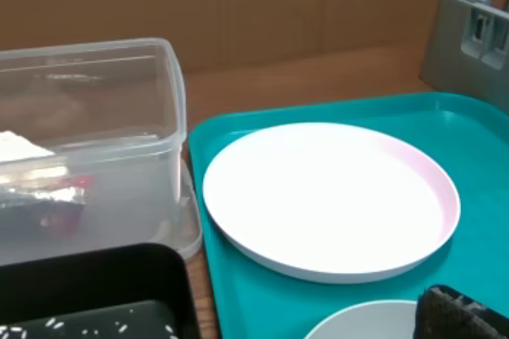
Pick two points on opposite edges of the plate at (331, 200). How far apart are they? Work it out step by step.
Physical size ≈ 18.1 cm
Edges: (205, 203), (458, 203)
Size in the image = 458 - 205 = 253 px
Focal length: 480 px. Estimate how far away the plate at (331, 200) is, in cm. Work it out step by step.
Distance = focal length · physical size / size in the image = 480 · 18.1 / 253 = 34.3 cm
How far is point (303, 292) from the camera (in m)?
0.303
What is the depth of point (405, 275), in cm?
30.8
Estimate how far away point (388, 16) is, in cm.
65.5
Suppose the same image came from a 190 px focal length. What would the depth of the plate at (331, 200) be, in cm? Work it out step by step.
Distance = focal length · physical size / size in the image = 190 · 18.1 / 253 = 13.6 cm
